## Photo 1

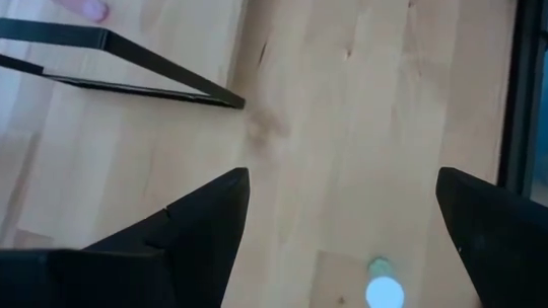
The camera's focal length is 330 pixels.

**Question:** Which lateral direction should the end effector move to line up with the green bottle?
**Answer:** Right

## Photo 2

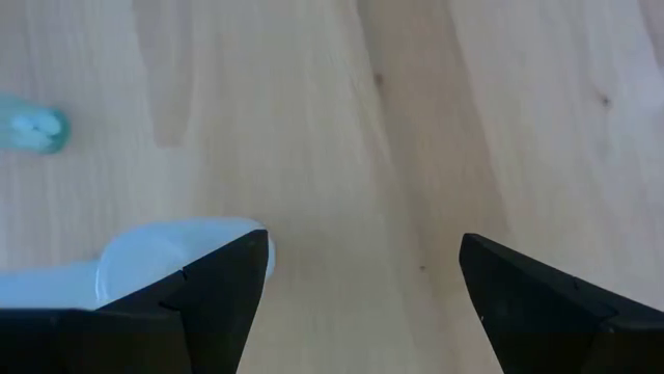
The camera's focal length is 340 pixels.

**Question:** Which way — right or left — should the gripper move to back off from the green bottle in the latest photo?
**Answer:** Right

